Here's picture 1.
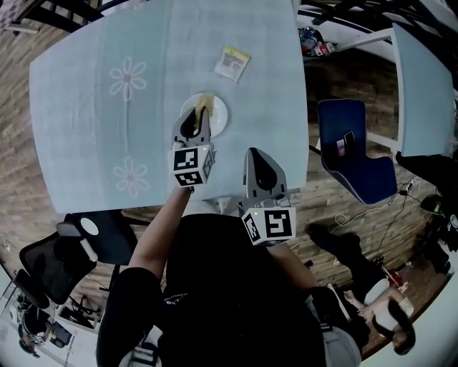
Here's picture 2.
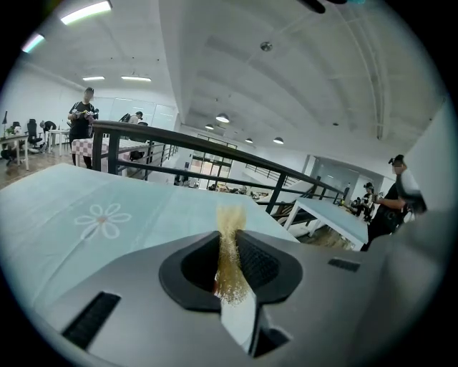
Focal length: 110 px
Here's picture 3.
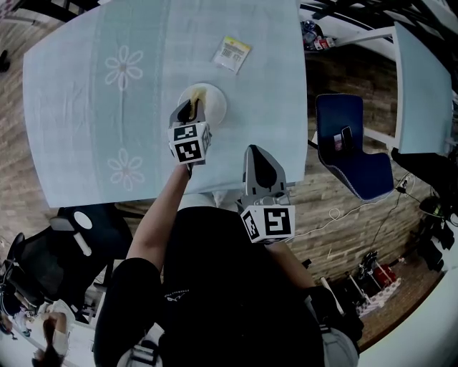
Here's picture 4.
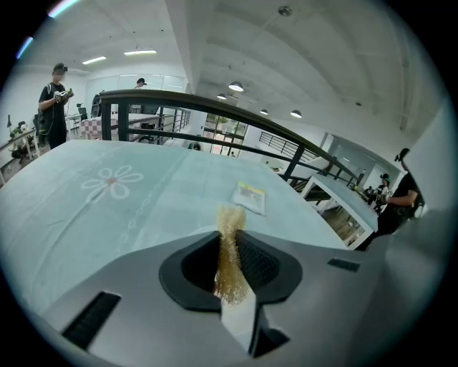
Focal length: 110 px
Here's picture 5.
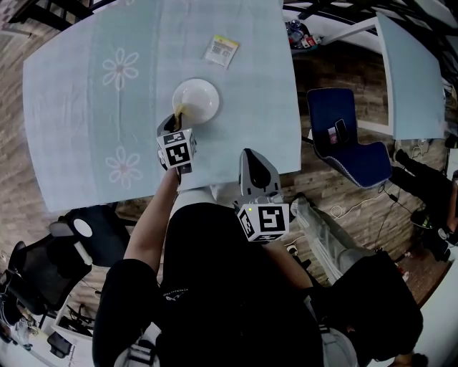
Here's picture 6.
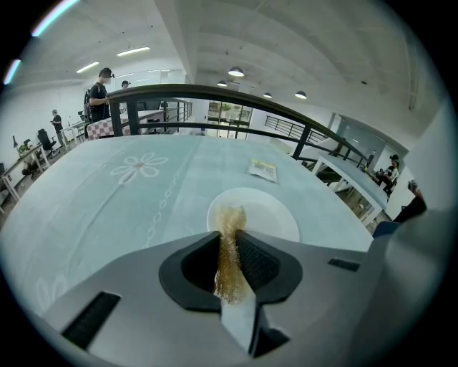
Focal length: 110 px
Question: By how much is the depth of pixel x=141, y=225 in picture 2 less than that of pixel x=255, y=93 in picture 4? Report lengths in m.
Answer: 4.31 metres

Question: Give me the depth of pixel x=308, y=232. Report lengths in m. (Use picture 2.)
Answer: 1.65 metres

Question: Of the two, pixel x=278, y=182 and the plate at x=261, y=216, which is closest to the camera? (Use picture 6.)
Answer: the plate at x=261, y=216

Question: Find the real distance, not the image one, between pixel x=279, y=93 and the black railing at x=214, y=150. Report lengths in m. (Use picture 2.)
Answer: 3.97 metres

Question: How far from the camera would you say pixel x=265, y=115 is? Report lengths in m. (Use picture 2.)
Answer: 4.60 metres

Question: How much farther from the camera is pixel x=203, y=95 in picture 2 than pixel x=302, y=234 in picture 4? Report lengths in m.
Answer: 3.66 metres

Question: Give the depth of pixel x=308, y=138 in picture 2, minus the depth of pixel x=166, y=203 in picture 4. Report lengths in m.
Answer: 3.99 metres

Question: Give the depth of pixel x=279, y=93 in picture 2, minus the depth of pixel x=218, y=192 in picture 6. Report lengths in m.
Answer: 2.66 metres

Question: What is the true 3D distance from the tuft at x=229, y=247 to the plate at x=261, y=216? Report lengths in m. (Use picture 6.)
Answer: 0.10 metres

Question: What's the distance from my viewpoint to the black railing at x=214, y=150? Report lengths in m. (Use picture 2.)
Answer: 0.67 metres

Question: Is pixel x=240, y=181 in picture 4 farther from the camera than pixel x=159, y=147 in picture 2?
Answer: no

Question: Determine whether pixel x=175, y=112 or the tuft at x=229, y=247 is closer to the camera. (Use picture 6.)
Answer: the tuft at x=229, y=247

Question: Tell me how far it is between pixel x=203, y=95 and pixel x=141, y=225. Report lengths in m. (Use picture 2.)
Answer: 5.28 metres

